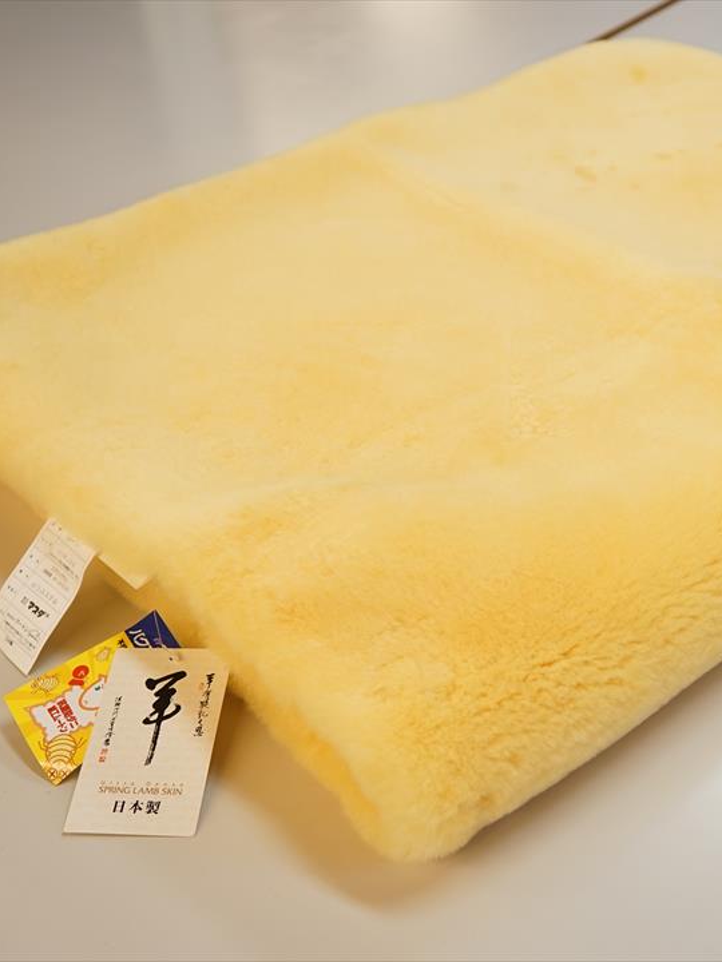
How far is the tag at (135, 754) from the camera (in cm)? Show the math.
Edge pixels: (167, 649), (129, 835)
Physical size: about 8.3 cm
Apparent size = sqrt((167 - 129)^2 + (835 - 649)^2) = 190 px
Focal length: about 1280 px
Distance from the camera = focal length * physical size / apparent size = 1280 * 8.3 / 190 = 55.9 cm
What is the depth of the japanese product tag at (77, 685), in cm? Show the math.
Edge pixels: (24, 743), (179, 642)
Physical size: about 8.4 cm
Apparent size = sqrt((179 - 24)^2 + (743 - 642)^2) = 185 px
Distance from the camera = focal length * physical size / apparent size = 1280 * 8.4 / 185 = 58.1 cm
